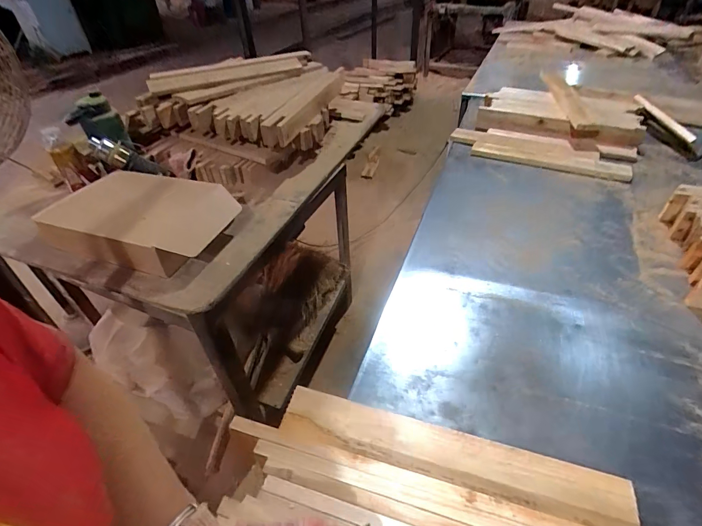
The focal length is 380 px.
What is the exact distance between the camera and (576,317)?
75.6cm

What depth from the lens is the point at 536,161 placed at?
1.245 metres

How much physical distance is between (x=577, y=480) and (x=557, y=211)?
2.359 ft

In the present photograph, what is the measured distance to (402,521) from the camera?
438mm

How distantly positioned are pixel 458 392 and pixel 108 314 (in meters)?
0.969

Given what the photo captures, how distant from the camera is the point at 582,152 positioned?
4.084ft

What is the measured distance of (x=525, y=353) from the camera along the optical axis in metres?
0.696

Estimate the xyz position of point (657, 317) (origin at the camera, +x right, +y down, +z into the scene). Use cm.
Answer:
(61.9, 11.0, 76.1)

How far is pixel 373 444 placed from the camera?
568 millimetres

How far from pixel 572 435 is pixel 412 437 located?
0.253m

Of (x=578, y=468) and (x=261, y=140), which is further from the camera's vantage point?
(x=261, y=140)

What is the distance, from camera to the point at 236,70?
1.304 meters

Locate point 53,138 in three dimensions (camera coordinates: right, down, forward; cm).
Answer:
(-88.5, -37.2, 112.4)

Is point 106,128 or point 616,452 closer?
point 616,452

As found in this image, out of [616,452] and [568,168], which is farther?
[568,168]

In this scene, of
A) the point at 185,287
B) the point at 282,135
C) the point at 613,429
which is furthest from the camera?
the point at 282,135

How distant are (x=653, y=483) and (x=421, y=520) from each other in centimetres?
36.0

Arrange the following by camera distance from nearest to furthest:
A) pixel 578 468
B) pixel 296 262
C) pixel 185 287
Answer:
1. pixel 578 468
2. pixel 185 287
3. pixel 296 262

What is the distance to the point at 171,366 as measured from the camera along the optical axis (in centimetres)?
114.8

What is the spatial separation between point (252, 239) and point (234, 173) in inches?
12.97

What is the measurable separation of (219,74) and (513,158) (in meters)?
1.012

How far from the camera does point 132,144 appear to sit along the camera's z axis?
1.205 metres

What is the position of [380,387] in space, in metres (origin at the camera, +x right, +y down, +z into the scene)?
(0.051, 0.217, 0.654)
